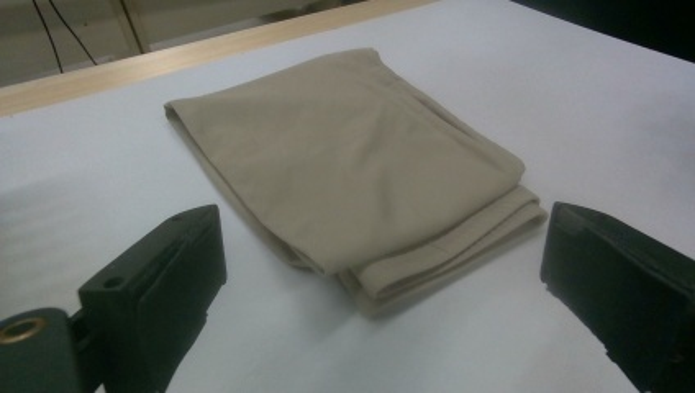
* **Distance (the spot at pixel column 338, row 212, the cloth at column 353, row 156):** 2 inches.
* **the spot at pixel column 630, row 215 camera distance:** 9 inches.
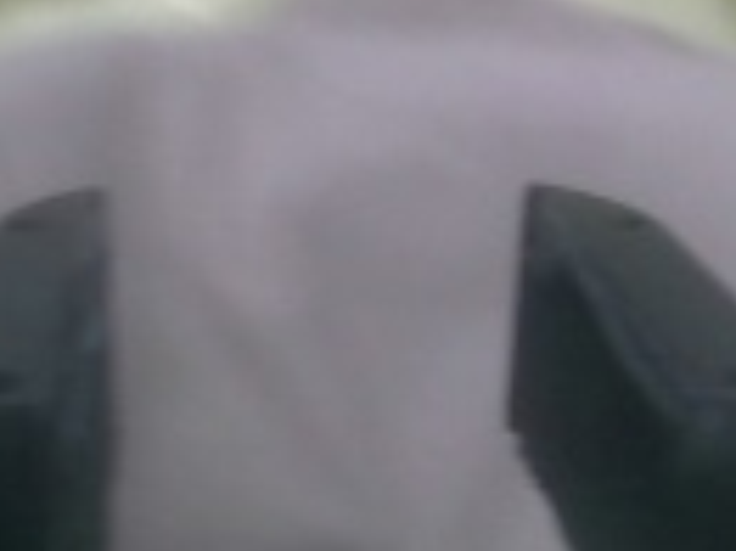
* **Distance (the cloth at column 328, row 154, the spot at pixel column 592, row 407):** 4 inches.
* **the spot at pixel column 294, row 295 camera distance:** 7 inches.
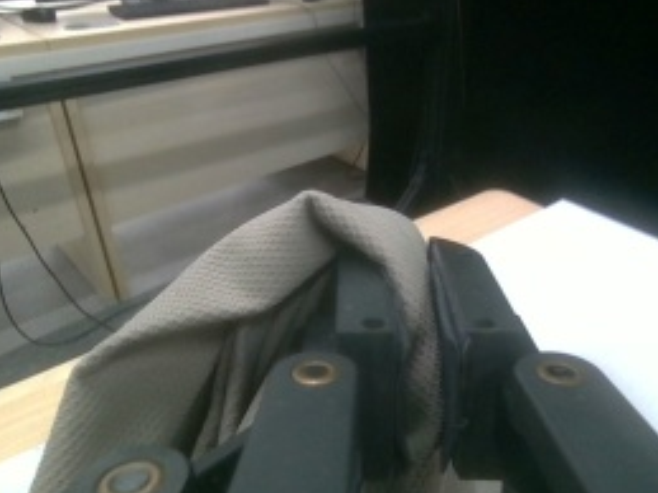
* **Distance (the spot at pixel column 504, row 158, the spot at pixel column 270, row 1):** 32 inches.
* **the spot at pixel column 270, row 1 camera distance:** 64 inches.
